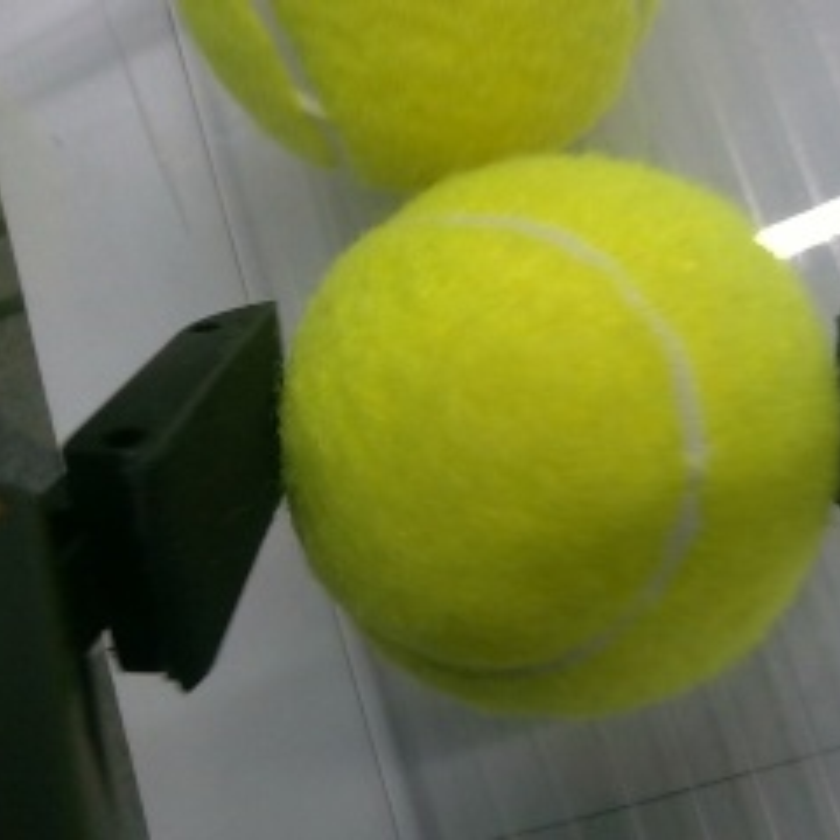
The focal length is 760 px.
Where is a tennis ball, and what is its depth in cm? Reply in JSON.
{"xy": [407, 89], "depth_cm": 8.8}
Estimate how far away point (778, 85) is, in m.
0.133
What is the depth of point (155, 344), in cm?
14.3
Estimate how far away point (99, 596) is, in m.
0.074
